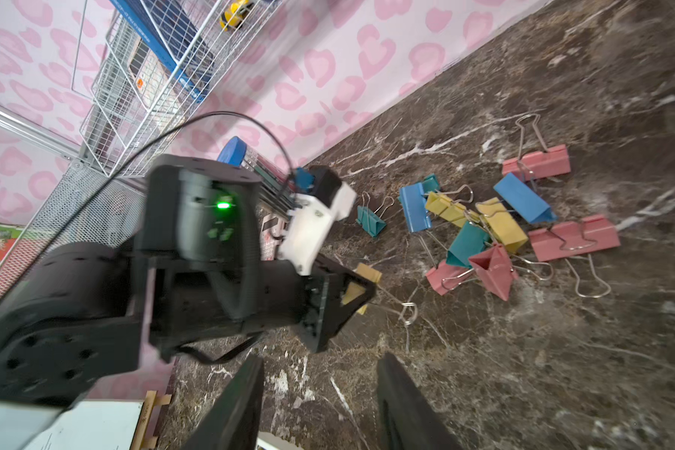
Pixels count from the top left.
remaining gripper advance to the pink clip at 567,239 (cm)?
About 12.5 centimetres along the axis.

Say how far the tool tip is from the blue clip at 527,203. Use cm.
I'd put it at 25.2 centimetres.

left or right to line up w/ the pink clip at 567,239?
Right!

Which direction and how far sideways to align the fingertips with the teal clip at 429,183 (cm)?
That's 14.4 centimetres to the right.

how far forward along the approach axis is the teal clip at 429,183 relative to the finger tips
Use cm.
Roughly 25.1 centimetres ahead of the tips.

